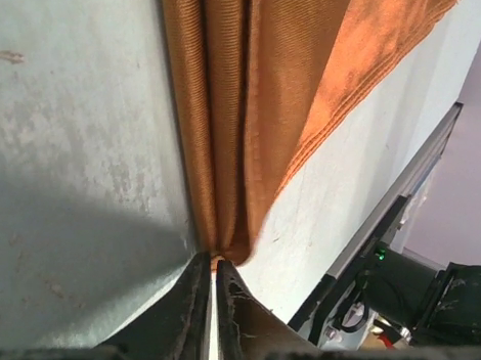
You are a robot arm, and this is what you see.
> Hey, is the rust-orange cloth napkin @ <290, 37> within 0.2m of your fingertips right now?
yes
